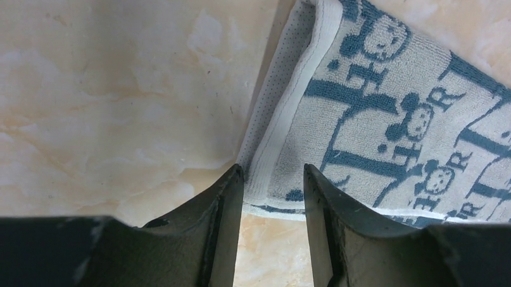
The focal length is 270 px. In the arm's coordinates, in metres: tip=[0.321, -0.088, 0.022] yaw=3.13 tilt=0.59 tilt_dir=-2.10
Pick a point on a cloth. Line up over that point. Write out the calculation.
Cloth: pixel (377, 109)
Going straight down, the gripper lands at: (270, 167)
Error right in the picture ≈ 0.067 m
Error up in the picture ≈ 0.029 m
Picture right, in the arm's axes = (cos(yaw), sin(yaw)) = (cos(3.13), sin(3.13)) = (-1.000, 0.012)
Picture up, in the arm's axes = (-sin(yaw), cos(yaw)) = (-0.012, -1.000)
Move = error right × picture right + error up × picture up = 0.067 × (-1.000, 0.012) + 0.029 × (-0.012, -1.000) = (-0.067, -0.028) m
Target = tip + move = (0.321, -0.088) + (-0.067, -0.028) = (0.254, -0.116) m
Distance to move = √((-0.067)² + (-0.028)²) = 0.073 m
Lined up before moving (within 0.02 m)? 0.073 ≥ 0.02, so no
